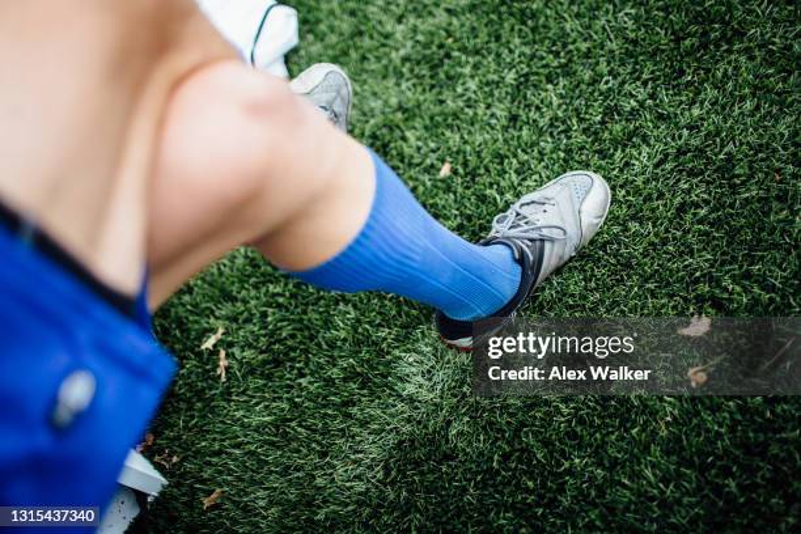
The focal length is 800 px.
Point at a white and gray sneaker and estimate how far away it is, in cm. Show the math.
Position in the image: (537, 244)
Edges: (452, 346), (596, 174)
Span in the image = sqrt((596 - 452)^2 + (346 - 174)^2) = 224 px
Physical span ≈ 27.6 cm
Distance = focal length * physical span / span in the image = 800 * 27.6 / 224 = 98.6 cm
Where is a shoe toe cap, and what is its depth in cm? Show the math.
Position in the image: (588, 200)
Edges: (583, 170), (594, 234)
Span in the image = sqrt((594 - 583)^2 + (234 - 170)^2) = 65 px
Physical span ≈ 8.2 cm
Distance = focal length * physical span / span in the image = 800 * 8.2 / 65 = 100.9 cm
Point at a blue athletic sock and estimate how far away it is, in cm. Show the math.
Position in the image: (418, 258)
Edges: (355, 237), (515, 289)
Span in the image = sqrt((515 - 355)^2 + (289 - 237)^2) = 168 px
Physical span ≈ 16.3 cm
Distance = focal length * physical span / span in the image = 800 * 16.3 / 168 = 77.6 cm
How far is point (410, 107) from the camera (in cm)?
111.0
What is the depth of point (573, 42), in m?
1.070
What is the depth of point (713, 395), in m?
0.919
